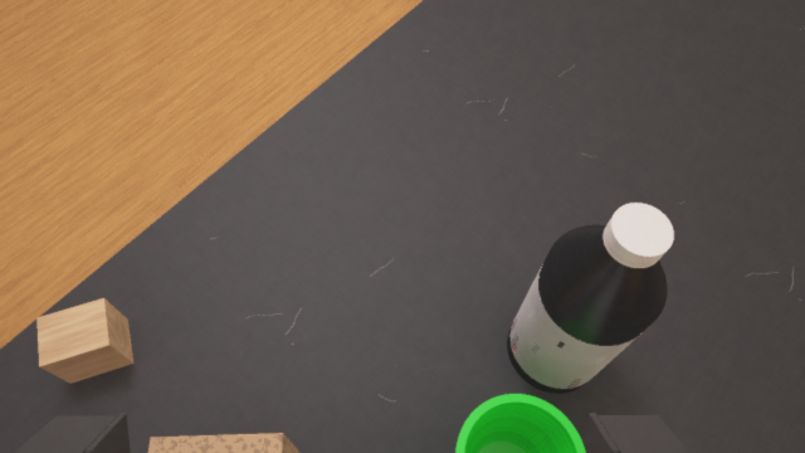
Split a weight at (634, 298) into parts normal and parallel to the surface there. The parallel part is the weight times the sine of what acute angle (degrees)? Roughly 60°
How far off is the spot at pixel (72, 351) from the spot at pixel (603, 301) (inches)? Roughly 13.5in
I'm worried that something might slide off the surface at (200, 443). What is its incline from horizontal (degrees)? Roughly 2°
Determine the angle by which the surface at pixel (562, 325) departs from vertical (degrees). Roughly 0°
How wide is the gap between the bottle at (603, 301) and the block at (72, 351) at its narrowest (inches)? Roughly 11.1in
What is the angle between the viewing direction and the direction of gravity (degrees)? Roughly 30°
